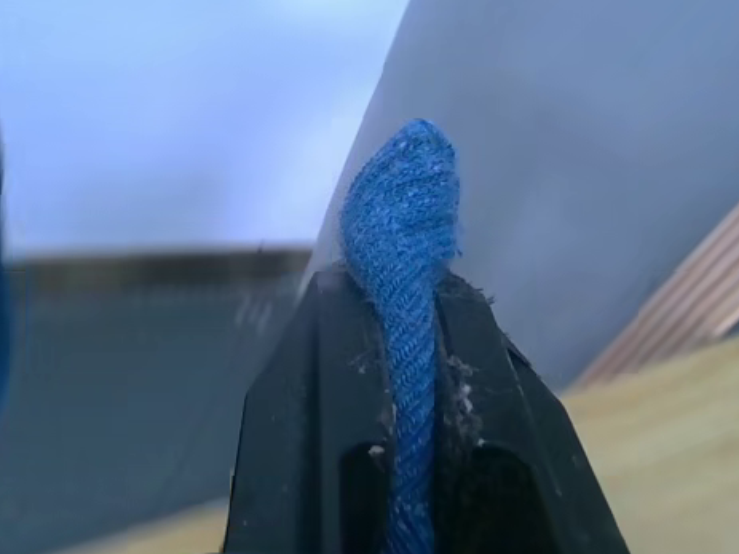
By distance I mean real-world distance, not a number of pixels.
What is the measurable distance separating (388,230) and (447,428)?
0.087 feet

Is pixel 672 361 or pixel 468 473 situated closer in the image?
pixel 468 473

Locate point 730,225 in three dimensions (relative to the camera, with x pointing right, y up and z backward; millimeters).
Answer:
(226, 32, -403)

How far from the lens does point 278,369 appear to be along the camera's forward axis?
0.07 m

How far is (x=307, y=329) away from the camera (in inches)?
2.91

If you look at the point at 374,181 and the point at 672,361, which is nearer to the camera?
the point at 374,181

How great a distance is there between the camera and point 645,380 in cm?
33.6

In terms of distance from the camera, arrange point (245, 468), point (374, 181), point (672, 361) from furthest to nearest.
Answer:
1. point (672, 361)
2. point (374, 181)
3. point (245, 468)

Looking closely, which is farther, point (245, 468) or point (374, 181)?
point (374, 181)

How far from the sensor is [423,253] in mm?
80

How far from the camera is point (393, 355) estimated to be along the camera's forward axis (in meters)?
0.07

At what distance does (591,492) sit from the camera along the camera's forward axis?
0.208 feet

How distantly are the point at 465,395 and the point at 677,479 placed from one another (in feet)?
0.88

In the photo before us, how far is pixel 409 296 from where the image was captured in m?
0.08

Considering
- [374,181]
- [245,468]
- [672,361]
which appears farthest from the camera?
[672,361]

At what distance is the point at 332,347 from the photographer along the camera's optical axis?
0.230ft

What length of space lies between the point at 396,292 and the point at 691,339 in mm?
372

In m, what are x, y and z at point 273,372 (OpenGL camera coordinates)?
(-0.011, -0.010, -0.068)

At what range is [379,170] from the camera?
0.09 m

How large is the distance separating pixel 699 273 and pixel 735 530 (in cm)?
18.6

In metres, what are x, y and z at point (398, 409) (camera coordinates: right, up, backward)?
(0.003, -0.015, -0.071)
